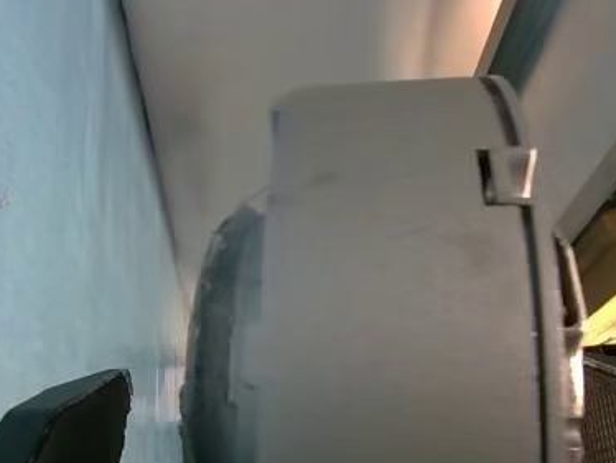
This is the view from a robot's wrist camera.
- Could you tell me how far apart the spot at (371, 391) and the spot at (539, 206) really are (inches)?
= 1.2
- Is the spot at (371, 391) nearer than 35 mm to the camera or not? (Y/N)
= N
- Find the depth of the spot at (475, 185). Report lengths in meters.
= 0.081
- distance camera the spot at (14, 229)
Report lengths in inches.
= 12.2
